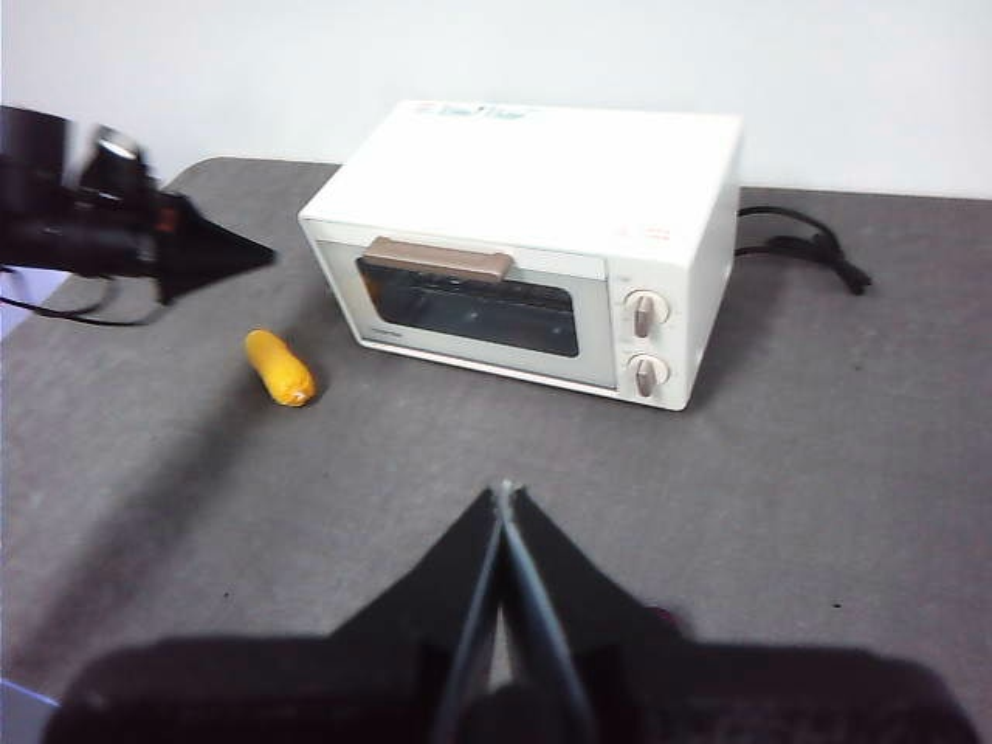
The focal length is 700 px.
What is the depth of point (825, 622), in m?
0.53
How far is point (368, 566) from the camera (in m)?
0.61
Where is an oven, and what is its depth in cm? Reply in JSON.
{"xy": [527, 233], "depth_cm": 56.2}
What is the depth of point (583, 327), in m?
0.60
